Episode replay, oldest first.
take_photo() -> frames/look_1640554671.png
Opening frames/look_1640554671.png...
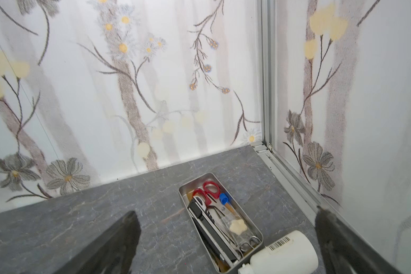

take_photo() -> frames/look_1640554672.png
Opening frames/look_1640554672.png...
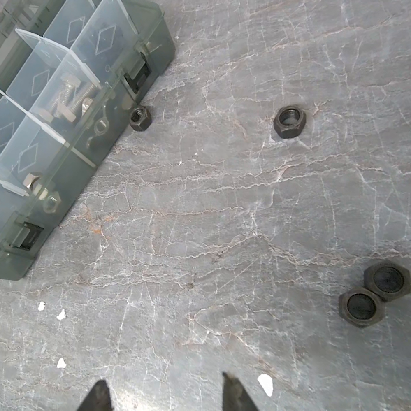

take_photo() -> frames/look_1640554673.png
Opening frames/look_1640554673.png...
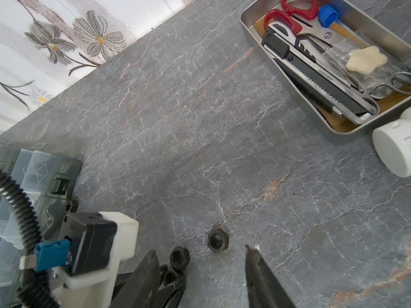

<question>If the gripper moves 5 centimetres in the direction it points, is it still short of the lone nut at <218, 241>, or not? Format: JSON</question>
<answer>{"result": true}</answer>
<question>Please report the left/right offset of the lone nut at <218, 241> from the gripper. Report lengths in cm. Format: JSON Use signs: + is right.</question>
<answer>{"right_cm": 2.2}</answer>
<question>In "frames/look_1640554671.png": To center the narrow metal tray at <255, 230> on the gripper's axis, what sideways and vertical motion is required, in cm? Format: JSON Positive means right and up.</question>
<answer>{"right_cm": 5.2, "up_cm": -21.4}</answer>
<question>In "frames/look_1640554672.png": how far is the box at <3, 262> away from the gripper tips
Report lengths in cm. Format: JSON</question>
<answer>{"result_cm": 24.2}</answer>
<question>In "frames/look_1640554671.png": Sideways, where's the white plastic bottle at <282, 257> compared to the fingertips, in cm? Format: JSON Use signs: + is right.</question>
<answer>{"right_cm": 7.7}</answer>
